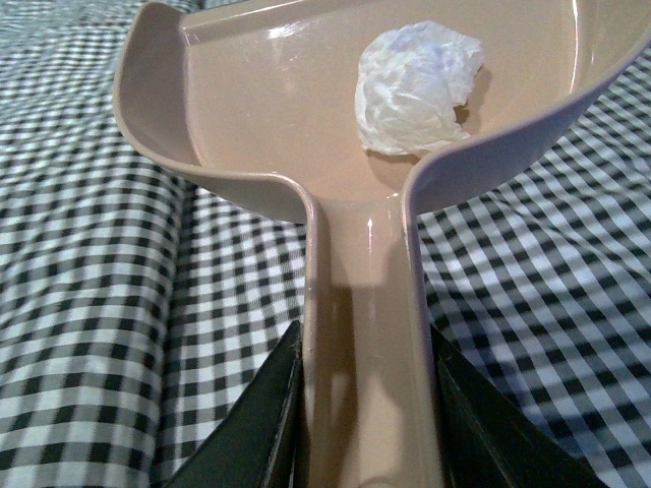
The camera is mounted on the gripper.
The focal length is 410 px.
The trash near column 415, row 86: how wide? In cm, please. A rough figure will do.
4 cm
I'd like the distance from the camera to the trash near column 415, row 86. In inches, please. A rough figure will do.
6 in
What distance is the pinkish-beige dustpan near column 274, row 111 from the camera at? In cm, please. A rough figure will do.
20 cm
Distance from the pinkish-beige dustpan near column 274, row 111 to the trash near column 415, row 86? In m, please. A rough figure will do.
0.08 m
